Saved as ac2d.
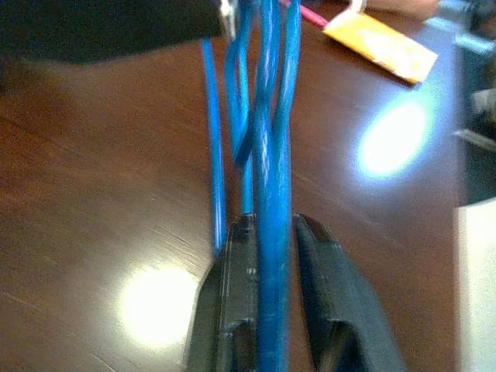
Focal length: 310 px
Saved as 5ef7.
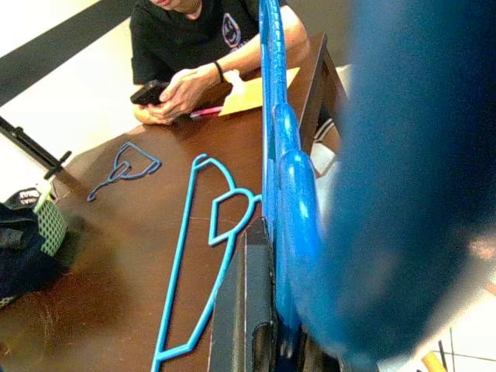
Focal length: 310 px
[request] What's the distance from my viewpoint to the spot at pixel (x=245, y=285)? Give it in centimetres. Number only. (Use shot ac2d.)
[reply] 7.1
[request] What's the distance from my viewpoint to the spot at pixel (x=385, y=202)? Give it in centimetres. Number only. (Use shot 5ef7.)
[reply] 5.0
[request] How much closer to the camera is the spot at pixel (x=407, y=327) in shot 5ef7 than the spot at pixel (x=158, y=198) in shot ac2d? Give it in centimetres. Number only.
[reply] 15.2
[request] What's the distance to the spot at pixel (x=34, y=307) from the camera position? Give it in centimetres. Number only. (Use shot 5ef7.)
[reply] 48.3
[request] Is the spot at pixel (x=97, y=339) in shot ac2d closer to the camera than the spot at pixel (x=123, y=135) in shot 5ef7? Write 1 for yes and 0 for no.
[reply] 1
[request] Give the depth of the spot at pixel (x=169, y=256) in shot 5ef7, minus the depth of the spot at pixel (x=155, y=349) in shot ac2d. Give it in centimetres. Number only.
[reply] 21.7
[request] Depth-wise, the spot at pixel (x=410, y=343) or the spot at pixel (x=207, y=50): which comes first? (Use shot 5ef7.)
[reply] spot at pixel (x=410, y=343)
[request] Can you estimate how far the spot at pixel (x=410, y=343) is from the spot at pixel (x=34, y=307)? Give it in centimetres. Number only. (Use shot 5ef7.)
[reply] 58.1
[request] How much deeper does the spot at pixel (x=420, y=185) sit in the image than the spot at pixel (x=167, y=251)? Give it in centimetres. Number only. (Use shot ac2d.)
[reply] 6.6
